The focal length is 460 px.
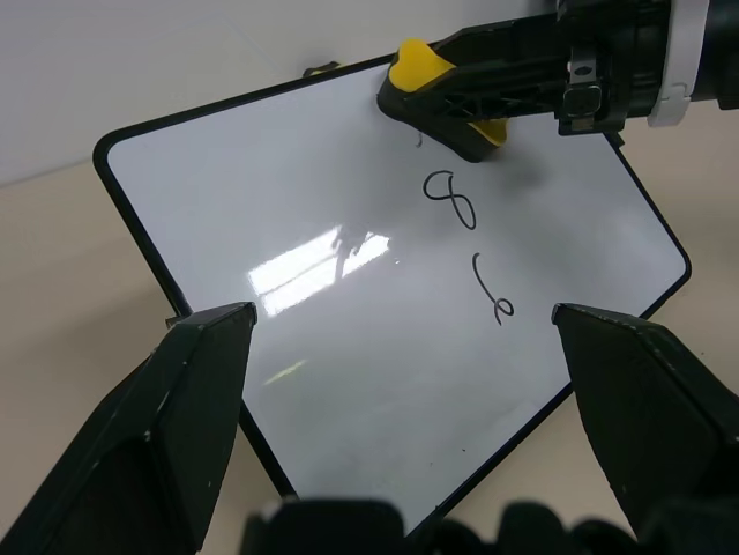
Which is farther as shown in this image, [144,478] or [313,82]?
[313,82]

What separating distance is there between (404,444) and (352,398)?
29 mm

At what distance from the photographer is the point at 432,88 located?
0.215 metres

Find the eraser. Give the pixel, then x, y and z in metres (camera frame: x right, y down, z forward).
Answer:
(417, 67), at (0.025, -0.105, 0.223)

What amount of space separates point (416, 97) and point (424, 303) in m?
0.100

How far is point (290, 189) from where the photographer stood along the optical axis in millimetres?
196

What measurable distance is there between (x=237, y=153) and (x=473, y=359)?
0.137m

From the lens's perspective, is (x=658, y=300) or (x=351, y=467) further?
(x=658, y=300)

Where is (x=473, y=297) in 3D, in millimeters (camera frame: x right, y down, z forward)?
(50, 8, 215)

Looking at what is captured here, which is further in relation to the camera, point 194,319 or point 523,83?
point 523,83

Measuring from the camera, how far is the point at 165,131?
18.2 centimetres

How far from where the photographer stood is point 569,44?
18.3 cm

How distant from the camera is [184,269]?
0.558ft

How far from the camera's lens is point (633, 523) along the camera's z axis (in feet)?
0.244

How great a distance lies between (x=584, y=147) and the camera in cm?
27.4

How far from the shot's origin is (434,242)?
0.708 feet

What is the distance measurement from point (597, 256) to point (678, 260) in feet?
0.230

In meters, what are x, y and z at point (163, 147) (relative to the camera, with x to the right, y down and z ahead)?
(-0.081, -0.053, 0.180)
